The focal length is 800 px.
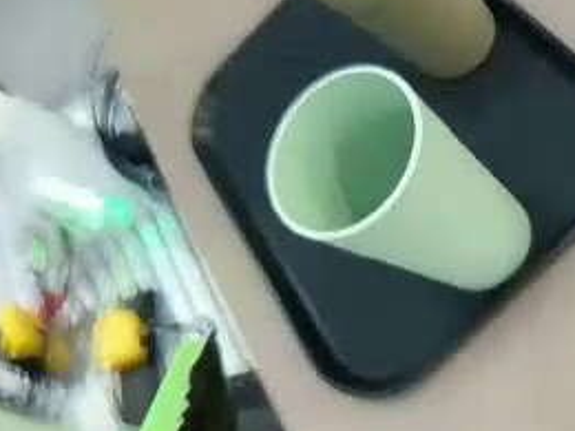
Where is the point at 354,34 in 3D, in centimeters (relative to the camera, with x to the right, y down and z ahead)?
(5.1, -14.2, 61.6)

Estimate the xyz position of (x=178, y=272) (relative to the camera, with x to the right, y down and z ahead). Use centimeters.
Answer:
(-12.0, 6.3, 87.2)

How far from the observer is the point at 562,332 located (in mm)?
443

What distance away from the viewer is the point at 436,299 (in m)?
0.50

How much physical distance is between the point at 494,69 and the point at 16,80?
8.449 ft

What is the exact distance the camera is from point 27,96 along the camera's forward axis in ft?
8.89

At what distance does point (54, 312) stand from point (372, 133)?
65.3cm

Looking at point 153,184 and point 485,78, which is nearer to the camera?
point 485,78

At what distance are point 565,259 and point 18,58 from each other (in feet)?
8.96

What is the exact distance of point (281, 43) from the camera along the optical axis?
2.189ft

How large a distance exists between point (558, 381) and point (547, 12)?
25.0 cm

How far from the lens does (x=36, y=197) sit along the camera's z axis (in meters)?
0.92

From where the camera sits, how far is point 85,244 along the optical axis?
96.5cm

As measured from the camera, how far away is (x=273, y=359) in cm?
56.6

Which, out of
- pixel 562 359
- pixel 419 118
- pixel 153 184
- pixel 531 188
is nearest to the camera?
pixel 419 118

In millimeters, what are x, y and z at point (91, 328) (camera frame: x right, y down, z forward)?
(-236, 136, 943)

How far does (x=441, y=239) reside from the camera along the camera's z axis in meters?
0.39

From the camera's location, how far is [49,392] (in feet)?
3.15

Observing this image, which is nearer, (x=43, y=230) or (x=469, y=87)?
(x=469, y=87)

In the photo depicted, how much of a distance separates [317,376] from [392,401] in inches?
2.08

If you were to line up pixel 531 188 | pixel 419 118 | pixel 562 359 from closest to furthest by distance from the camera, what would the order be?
pixel 419 118
pixel 562 359
pixel 531 188

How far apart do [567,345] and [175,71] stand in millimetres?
462
